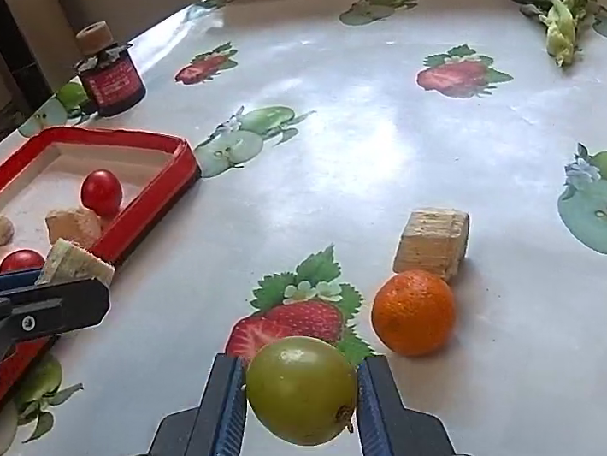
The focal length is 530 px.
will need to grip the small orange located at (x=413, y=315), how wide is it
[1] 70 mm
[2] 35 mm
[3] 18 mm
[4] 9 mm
[2] 35 mm

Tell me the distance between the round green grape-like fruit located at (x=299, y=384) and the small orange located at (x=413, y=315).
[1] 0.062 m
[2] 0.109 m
[2] 0.109 m

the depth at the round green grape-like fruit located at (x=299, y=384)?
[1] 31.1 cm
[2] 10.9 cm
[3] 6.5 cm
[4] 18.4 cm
[2] 10.9 cm

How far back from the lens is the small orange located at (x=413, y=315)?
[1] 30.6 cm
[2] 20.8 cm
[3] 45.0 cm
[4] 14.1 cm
[2] 20.8 cm

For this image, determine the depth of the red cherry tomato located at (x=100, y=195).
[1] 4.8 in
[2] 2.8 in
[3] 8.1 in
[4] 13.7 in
[4] 13.7 in

